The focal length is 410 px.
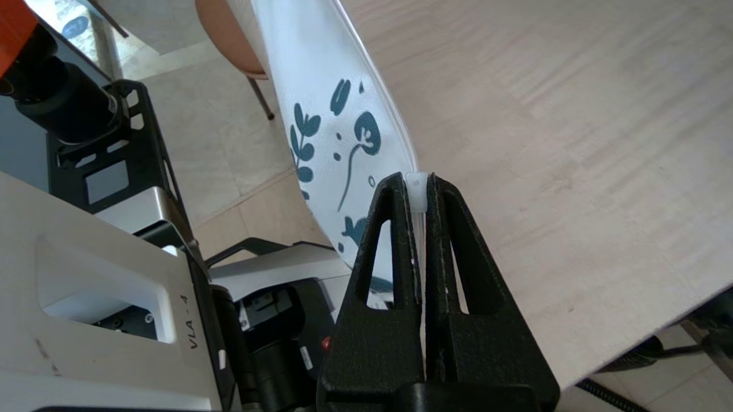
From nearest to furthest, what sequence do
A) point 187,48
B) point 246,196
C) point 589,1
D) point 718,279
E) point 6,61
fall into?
point 718,279 < point 589,1 < point 6,61 < point 246,196 < point 187,48

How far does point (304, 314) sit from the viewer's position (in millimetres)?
841

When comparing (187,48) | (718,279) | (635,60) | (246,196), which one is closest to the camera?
(718,279)

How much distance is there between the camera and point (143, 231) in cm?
48.9

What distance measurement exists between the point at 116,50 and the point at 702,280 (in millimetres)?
2221

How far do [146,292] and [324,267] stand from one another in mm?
434

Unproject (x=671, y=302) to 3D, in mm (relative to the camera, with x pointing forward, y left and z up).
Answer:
(172, -135, -43)

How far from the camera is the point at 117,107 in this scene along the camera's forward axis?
57.3 centimetres

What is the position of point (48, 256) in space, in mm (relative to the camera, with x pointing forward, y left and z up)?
(303, 232, -37)

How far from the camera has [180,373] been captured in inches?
14.99

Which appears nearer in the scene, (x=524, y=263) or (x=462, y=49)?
(x=524, y=263)

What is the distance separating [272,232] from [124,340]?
34.14 inches

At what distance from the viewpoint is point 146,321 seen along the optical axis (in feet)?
1.462

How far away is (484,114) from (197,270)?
390mm

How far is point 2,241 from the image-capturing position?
0.257 metres

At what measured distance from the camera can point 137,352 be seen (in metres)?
0.339

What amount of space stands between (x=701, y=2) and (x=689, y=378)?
0.861m

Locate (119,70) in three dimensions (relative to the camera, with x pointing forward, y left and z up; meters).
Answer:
(1.758, 1.057, 0.580)

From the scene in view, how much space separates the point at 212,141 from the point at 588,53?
1354 millimetres

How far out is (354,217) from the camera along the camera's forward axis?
173 mm

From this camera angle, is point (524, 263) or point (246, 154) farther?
point (246, 154)

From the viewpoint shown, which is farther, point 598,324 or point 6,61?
point 6,61

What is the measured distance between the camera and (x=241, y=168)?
4.357 ft
